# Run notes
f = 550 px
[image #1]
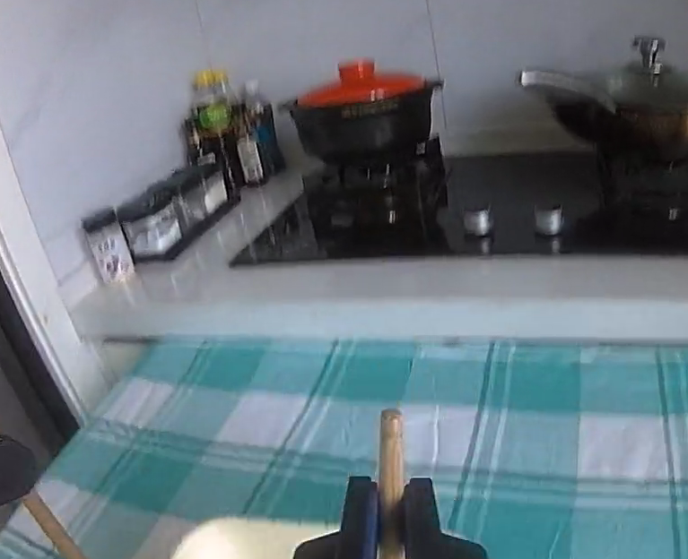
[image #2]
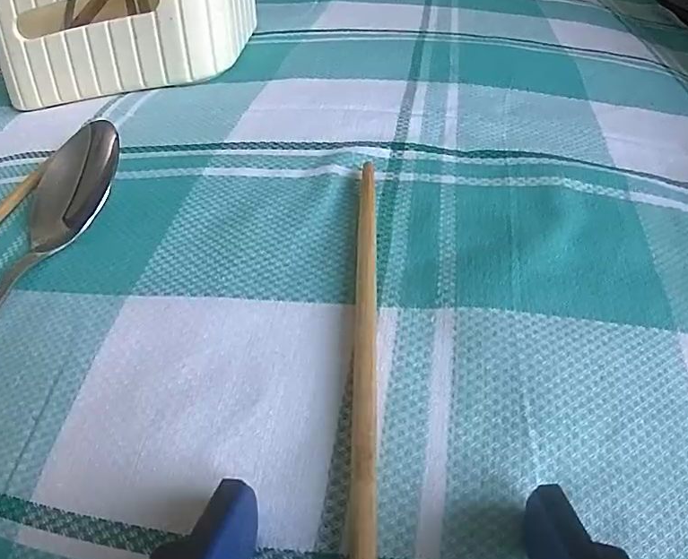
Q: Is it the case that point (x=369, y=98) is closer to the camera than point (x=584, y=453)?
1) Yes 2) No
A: 2
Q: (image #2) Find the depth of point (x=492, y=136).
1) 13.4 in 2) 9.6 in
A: 2
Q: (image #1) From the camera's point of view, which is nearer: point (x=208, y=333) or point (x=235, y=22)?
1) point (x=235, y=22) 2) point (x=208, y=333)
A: 2
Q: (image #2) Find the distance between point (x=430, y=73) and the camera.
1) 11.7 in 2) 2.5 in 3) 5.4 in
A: 1
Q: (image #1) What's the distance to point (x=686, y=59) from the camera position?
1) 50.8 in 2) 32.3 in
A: 2
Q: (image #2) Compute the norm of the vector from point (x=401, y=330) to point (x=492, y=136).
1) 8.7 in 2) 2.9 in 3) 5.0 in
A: 3
